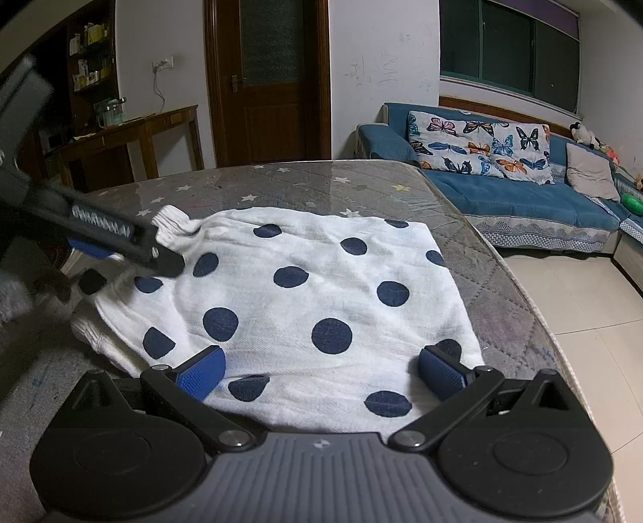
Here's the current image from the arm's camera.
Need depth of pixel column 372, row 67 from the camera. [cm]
164.2 cm
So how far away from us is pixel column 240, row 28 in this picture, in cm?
163.7 cm
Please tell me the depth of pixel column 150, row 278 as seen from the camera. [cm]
16.9 cm
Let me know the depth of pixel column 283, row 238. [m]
0.206 m
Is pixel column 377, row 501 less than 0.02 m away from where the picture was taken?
no
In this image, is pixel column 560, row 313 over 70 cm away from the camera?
yes
